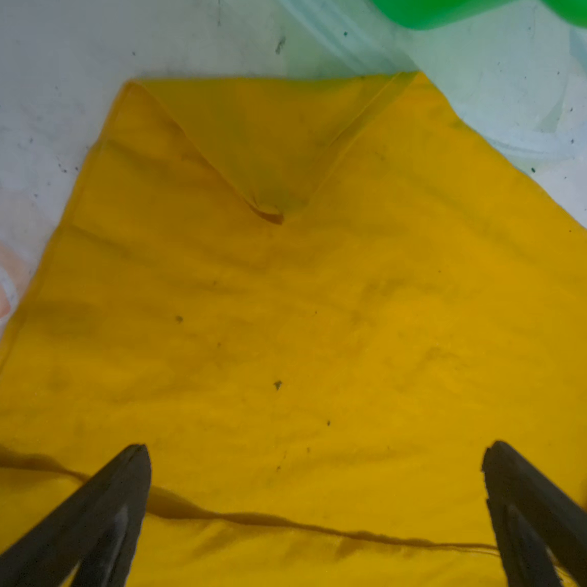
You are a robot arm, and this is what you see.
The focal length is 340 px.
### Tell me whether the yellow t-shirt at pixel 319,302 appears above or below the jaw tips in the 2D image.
above

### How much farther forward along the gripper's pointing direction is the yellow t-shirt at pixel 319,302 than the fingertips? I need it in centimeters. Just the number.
8.5

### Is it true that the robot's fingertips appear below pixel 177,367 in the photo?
yes

